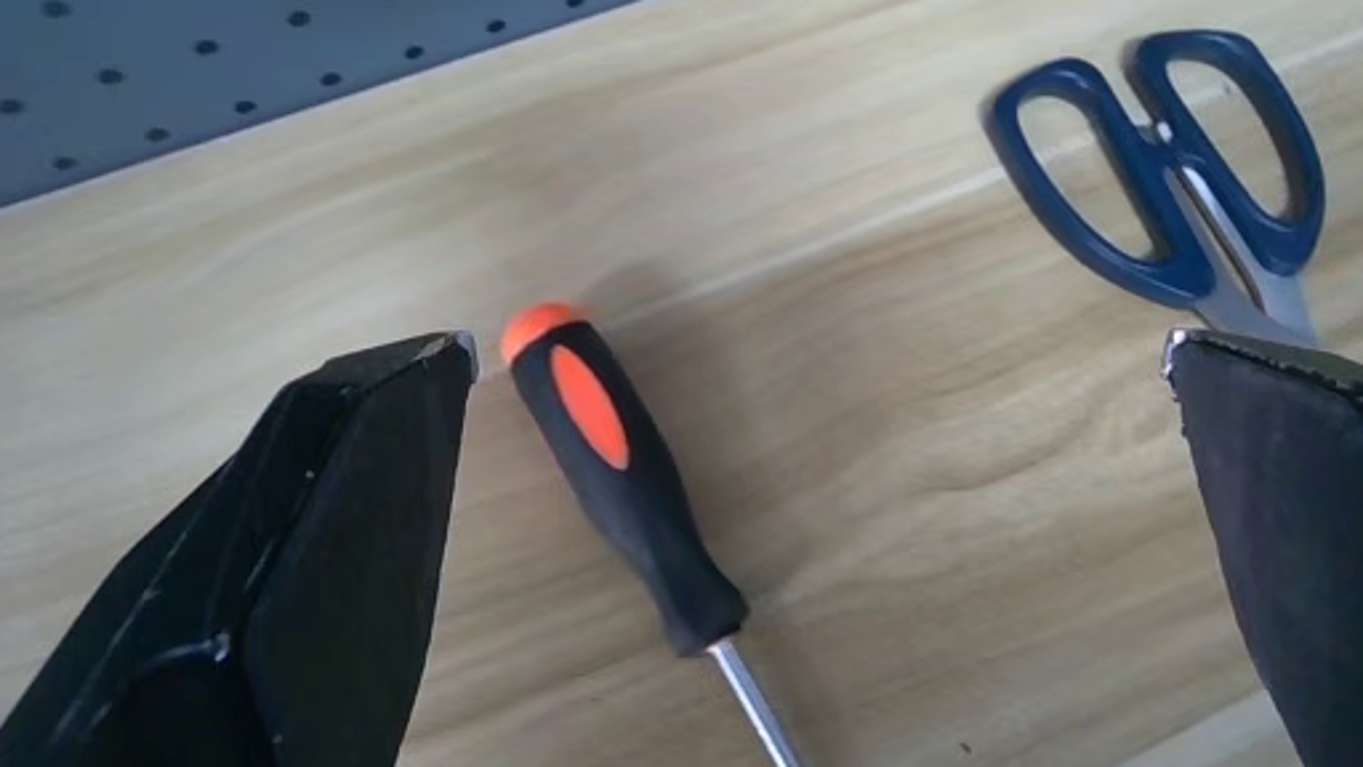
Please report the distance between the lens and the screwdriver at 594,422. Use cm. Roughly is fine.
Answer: I'd estimate 22 cm.
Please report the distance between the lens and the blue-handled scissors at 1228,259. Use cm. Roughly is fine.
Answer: I'd estimate 26 cm.
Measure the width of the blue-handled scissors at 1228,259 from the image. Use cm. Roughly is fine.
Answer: About 8 cm, judging by the image.
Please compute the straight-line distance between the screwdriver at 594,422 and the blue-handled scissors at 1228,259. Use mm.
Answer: approx 163 mm
